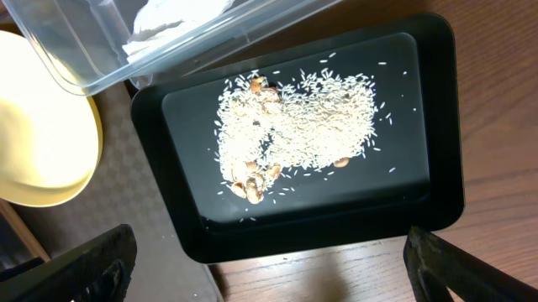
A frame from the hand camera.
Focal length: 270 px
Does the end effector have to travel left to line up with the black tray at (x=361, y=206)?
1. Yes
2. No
2. No
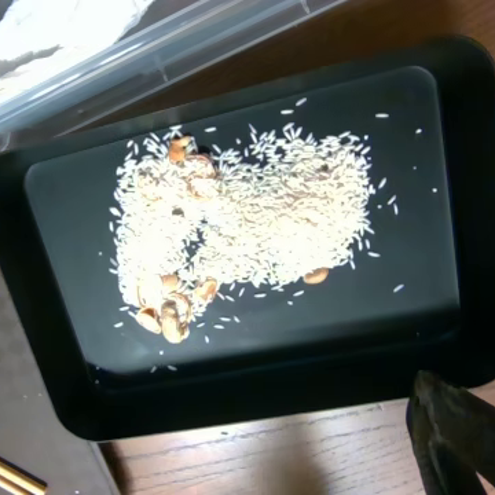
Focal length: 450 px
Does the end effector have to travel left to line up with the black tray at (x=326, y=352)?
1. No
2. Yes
1. No
